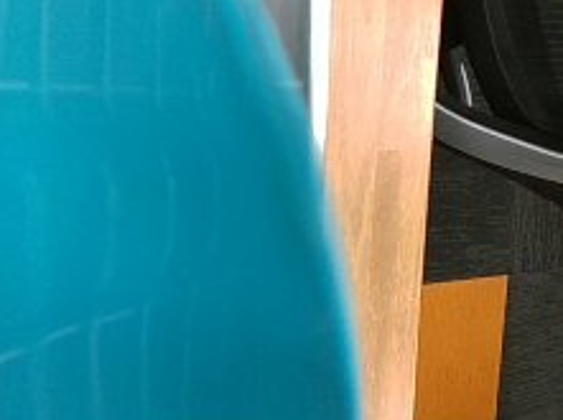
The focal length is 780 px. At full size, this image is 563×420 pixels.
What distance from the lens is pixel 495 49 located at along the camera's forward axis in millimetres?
834

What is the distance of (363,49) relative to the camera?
35.7 cm

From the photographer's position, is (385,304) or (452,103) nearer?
(385,304)

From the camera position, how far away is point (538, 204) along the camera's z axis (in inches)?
66.56

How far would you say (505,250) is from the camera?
1647 millimetres

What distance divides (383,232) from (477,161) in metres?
0.531

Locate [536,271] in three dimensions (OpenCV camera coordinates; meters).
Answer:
(0.556, 0.133, 1.718)

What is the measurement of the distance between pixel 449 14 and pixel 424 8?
52.7 centimetres

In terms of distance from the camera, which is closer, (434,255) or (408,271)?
(408,271)

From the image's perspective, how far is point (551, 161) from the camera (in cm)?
82.7

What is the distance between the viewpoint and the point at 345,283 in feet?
1.219

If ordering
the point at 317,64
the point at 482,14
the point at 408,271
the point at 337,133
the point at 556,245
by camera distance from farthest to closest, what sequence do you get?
1. the point at 556,245
2. the point at 482,14
3. the point at 408,271
4. the point at 337,133
5. the point at 317,64

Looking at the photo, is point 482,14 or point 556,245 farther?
point 556,245

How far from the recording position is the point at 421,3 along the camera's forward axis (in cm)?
37.4

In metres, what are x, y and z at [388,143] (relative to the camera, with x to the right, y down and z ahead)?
(0.052, -0.032, 0.375)

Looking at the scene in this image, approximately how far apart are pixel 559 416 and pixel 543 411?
71 millimetres

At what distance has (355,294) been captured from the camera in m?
0.376

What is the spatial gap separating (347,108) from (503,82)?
21.45 inches

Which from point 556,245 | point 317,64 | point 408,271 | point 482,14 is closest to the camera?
point 317,64

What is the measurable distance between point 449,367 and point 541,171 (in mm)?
841

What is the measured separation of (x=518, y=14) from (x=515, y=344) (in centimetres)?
102.6

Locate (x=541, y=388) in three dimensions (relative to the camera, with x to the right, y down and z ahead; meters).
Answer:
(0.589, 0.403, 1.800)

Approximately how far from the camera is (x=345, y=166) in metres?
0.361
